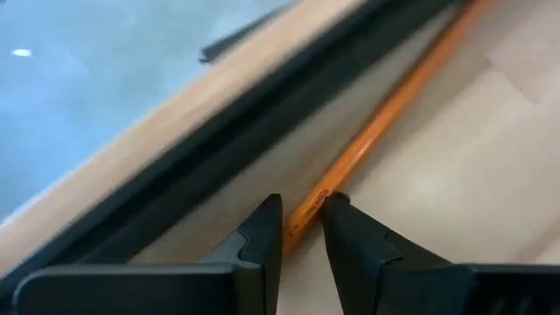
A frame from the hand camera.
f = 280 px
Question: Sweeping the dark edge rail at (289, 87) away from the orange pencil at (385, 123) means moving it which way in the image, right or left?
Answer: left

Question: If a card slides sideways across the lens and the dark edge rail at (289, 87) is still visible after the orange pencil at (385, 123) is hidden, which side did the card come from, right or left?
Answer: right

